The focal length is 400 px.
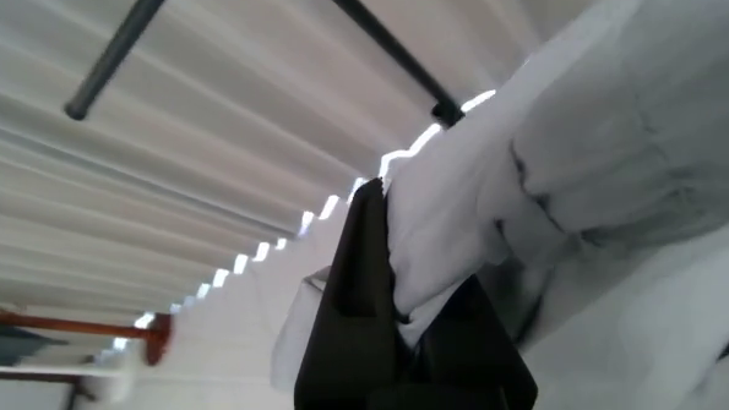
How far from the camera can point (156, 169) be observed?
55.41 inches

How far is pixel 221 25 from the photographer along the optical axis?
102.9 cm

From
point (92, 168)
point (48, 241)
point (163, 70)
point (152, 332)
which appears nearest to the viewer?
point (163, 70)

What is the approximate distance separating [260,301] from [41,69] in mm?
1269

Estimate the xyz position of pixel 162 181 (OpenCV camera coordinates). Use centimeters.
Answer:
(-75.7, -8.7, 146.1)

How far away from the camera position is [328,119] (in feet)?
4.516

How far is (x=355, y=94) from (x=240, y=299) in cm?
126.2

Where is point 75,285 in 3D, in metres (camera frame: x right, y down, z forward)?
(-1.476, 0.413, 1.972)

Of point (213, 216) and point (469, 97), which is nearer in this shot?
point (469, 97)

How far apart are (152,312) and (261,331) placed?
3.267ft

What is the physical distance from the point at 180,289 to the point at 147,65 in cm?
147.1

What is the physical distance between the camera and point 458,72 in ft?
4.345

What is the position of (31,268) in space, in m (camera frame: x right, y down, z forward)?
(-1.537, 0.294, 1.774)

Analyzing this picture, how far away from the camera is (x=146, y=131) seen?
4.141 ft

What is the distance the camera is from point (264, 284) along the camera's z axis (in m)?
1.936

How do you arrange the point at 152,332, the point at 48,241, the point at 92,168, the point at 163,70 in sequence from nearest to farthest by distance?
the point at 163,70, the point at 92,168, the point at 48,241, the point at 152,332

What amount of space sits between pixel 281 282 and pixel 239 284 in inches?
13.80

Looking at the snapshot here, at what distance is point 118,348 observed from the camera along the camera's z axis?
2.797 metres

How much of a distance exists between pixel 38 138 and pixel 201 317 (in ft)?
4.318

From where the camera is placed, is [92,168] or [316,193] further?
[316,193]

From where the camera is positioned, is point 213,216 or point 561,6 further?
point 213,216

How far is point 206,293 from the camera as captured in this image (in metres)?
2.263

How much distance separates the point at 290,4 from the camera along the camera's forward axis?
1.019 m
